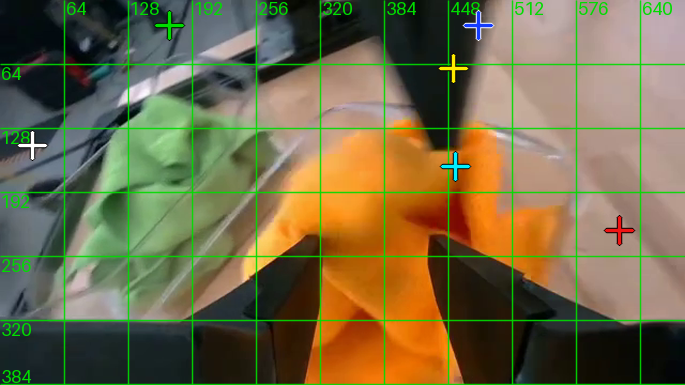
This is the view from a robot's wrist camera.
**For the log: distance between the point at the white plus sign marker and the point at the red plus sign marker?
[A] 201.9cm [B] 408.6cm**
[B] 408.6cm

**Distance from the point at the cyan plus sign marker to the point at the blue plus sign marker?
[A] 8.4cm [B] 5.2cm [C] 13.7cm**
[B] 5.2cm

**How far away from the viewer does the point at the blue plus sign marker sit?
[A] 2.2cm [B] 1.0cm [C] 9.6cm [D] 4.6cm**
[C] 9.6cm

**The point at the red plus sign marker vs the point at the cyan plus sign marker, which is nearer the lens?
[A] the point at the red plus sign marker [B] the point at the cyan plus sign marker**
[B] the point at the cyan plus sign marker

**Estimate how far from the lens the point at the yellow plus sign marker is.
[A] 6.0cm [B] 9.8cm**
[B] 9.8cm

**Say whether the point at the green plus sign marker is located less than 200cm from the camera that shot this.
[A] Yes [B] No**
[B] No

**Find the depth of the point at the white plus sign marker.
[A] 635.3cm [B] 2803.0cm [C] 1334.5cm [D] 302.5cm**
[D] 302.5cm

